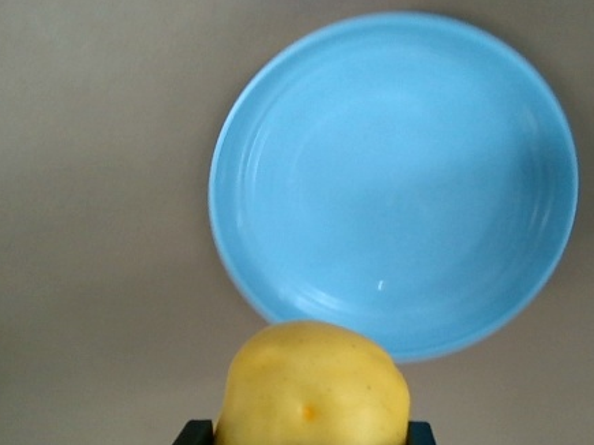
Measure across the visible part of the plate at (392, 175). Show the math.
Real size ~ 19.3 cm
Opposite edges: (224, 127), (569, 234)
Apparent size = sqrt((569 - 224)**2 + (234 - 127)**2) = 361 px
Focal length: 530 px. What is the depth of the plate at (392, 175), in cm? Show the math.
Distance = focal length * real size / apparent size = 530 * 19.3 / 361 = 28.3 cm
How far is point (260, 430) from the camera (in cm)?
13.6
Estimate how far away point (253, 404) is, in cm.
13.9
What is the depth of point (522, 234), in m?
0.301
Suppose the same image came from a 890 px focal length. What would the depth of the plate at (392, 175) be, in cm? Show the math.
Distance = focal length * real size / apparent size = 890 * 19.3 / 361 = 47.6 cm
